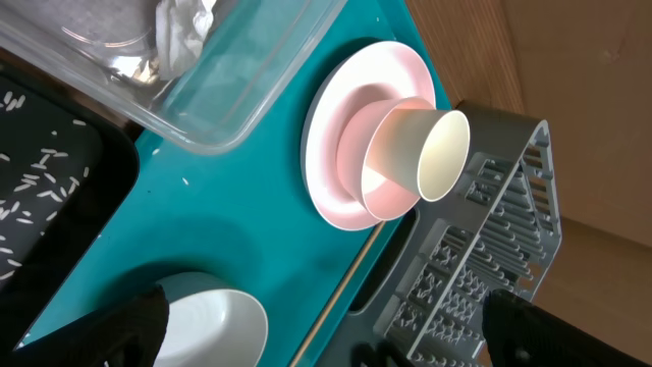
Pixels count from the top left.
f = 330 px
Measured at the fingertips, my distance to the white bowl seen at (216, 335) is 9 in.
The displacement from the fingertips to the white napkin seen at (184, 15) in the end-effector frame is 3 in to the left, 3 in up and 5 in forward.
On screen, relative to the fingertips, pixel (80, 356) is lower.
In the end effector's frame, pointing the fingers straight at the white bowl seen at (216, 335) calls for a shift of 4 in to the left and 7 in down.
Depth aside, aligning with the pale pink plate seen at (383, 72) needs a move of 2 in to the right and 1 in up.
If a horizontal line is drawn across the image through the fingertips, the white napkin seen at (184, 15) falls above it.
